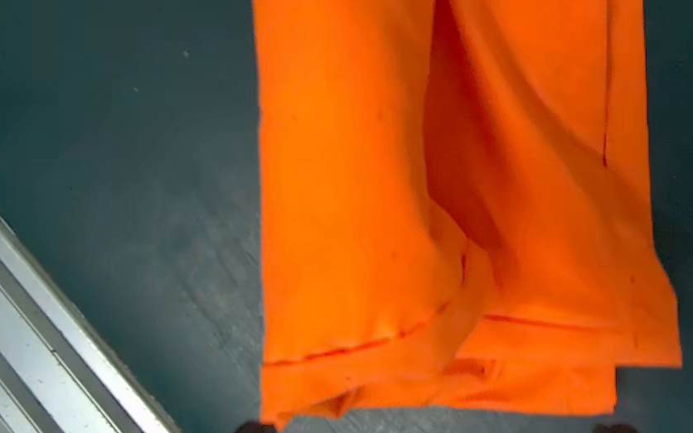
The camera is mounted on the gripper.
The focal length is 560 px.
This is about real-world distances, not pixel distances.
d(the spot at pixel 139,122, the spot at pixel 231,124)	5.0 cm
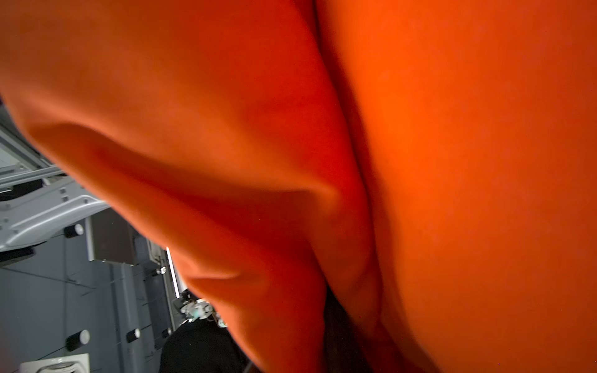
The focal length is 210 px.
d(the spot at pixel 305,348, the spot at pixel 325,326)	0.9 cm
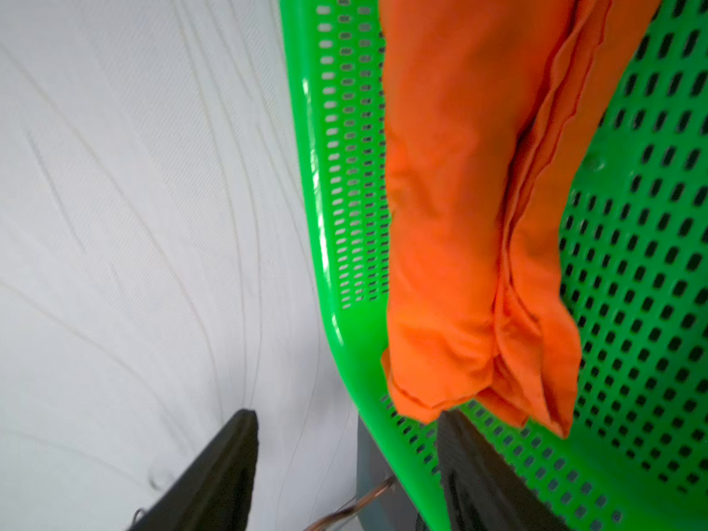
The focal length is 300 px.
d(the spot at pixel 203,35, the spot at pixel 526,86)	23.2 cm
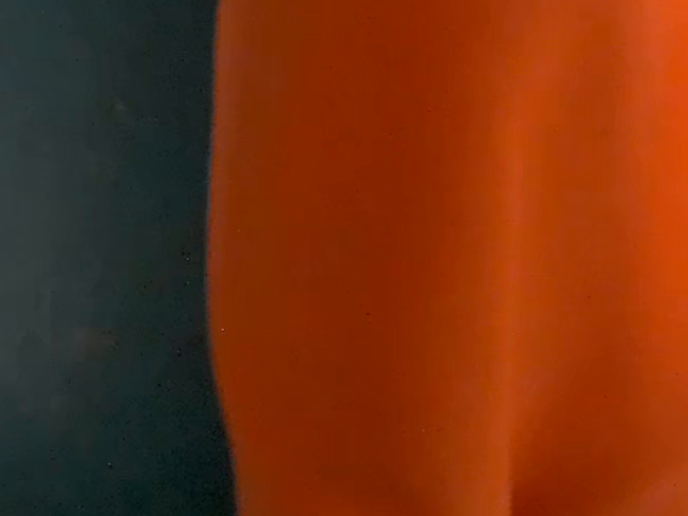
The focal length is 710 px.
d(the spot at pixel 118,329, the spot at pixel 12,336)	1.4 cm
